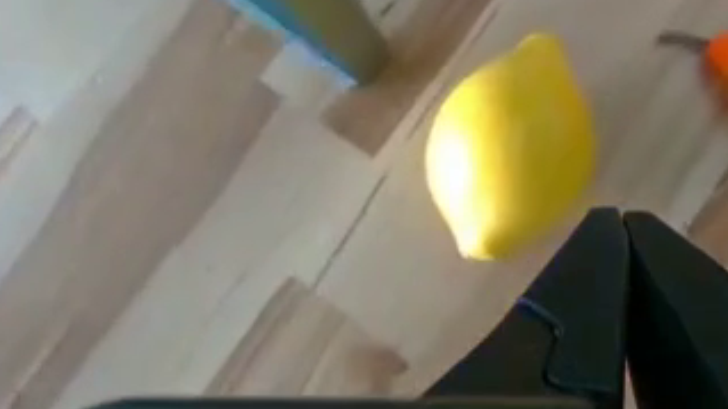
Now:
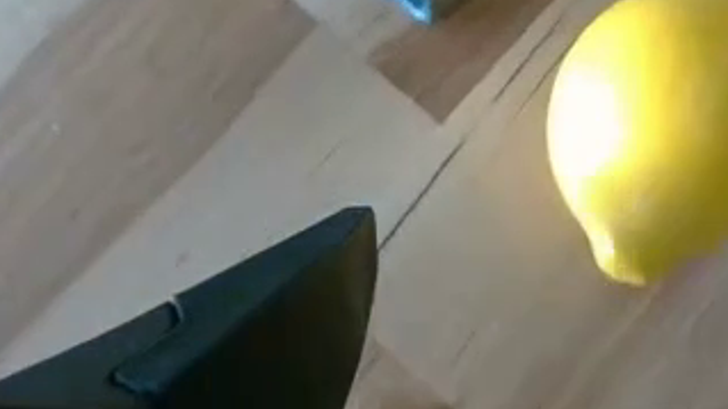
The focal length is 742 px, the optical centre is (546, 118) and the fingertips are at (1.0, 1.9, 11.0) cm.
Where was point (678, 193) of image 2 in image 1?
[506, 204]
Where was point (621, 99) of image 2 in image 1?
[464, 149]
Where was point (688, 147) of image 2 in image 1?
[507, 176]
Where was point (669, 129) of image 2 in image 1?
[493, 166]
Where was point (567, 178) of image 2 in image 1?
[439, 199]
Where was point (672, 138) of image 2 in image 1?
[496, 171]
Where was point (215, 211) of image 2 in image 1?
[227, 235]
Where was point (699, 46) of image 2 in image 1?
[513, 109]
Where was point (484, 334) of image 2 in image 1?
[411, 299]
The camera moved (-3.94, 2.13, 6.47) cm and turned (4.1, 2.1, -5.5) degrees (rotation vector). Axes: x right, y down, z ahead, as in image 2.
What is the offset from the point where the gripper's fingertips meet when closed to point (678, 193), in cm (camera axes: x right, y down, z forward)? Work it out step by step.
Same point in image 1: (506, 204)
Lens distortion: small
Without the rotation = (506, 204) rotated by (-4.1, -2.1, 5.5) degrees = (467, 253)
Parallax in x = 467 - 678 = -211 px
Pixels from centre = 467 - 546 = -79 px
Depth = (focal length * move right - pixels from centre * move ahead) / parallax = (742 * (-3.94) - (-79) * 6.47) / (-211) = (-2923.48 - (-511.13)) / (-211) = -2412.35 / (-211) = 11.4 cm
Right of the camera = (x - centre x) * depth / focal length = (678 - 546) * 11.4 / 742 = 2.0 cm
Down from the camera = (y - centre y) * depth / focal length = (193 - 118) * 11.4 / 742 = 1.2 cm
From the fingertips = (right, down, depth) - fingertips = (2.0, 1.2, 11.4) - (1.0, 1.9, 11.0) = (1.0, -0.7, 0.4) cm
Between the fingers? maybe
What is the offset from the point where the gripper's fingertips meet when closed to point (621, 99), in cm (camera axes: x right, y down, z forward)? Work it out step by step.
Same point in image 1: (464, 149)
Lens distortion: small
Without the rotation = (464, 149) rotated by (-4.1, -2.1, 5.5) degrees = (431, 193)
Parallax in x = 431 - 621 = -190 px
Pixels from centre = 431 - 546 = -115 px
Depth = (focal length * move right - pixels from centre * move ahead) / parallax = (742 * (-3.94) - (-115) * 6.47) / (-190) = (-2923.48 - (-744.05)) / (-190) = -2179.43 / (-190) = 11.5 cm
Right of the camera = (x - centre x) * depth / focal length = (621 - 546) * 11.5 / 742 = 1.2 cm
Down from the camera = (y - centre y) * depth / focal length = (99 - 118) * 11.5 / 742 = -0.3 cm
From the fingertips = (right, down, depth) - fingertips = (1.2, -0.3, 11.5) - (1.0, 1.9, 11.0) = (0.2, -2.2, 0.5) cm
Between the fingers? no
